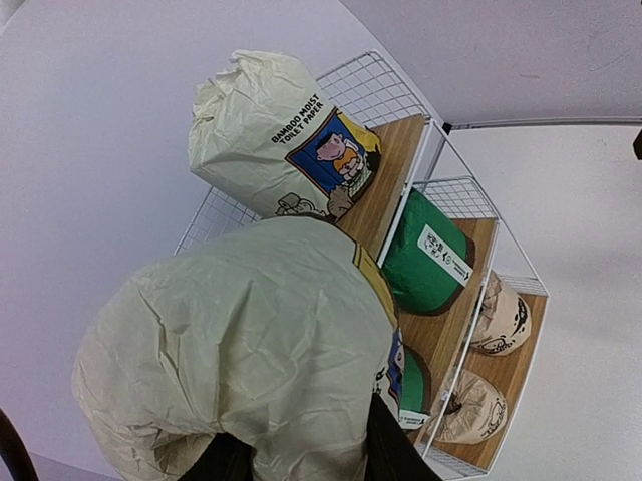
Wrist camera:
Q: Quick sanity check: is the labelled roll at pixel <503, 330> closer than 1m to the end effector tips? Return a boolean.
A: true
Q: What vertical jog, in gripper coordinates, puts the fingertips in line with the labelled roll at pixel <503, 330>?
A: down by 0.203m
